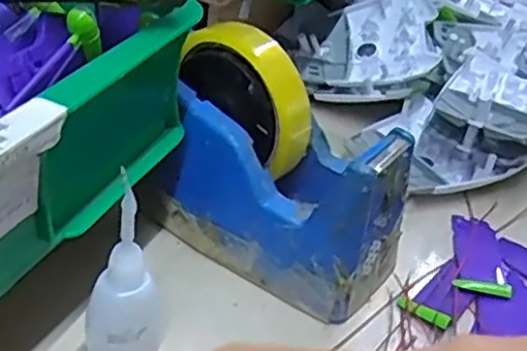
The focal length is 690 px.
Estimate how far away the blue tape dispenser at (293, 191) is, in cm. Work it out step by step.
Endpoints: (176, 92), (401, 227)
Actual span ≈ 14.6 cm
Span in the image = √((401 − 176)² + (227 − 92)²) = 262 px
Distance from the camera = focal length × actual span / span in the image = 690 × 14.6 / 262 = 38.5 cm
